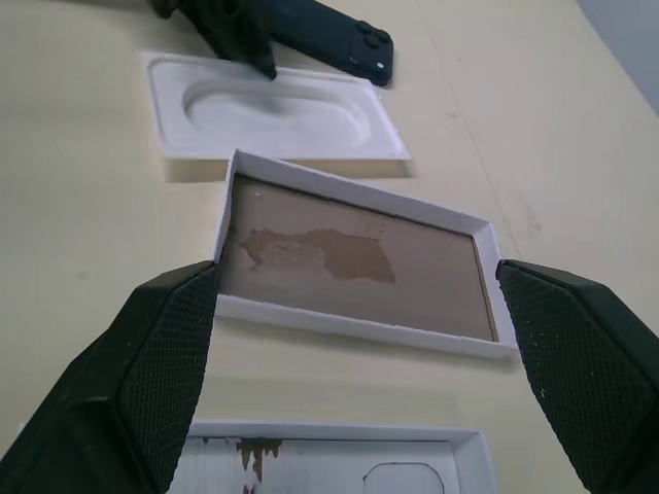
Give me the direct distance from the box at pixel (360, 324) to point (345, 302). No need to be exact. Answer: approx. 0.02 meters
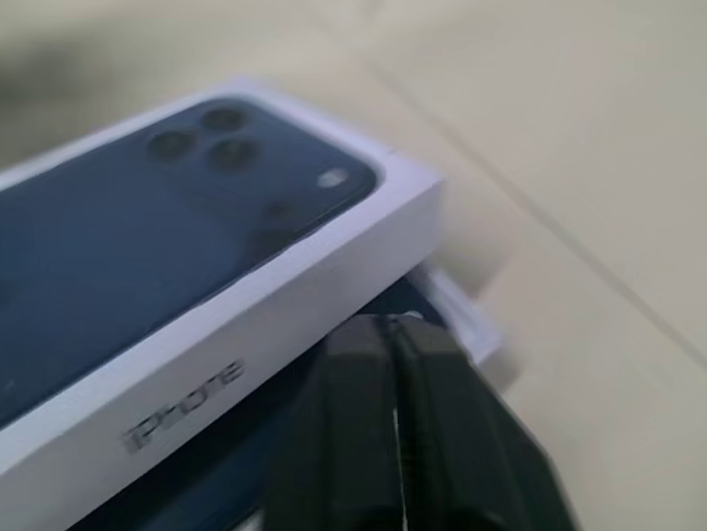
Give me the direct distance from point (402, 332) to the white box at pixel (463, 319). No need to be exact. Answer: approx. 0.09 meters
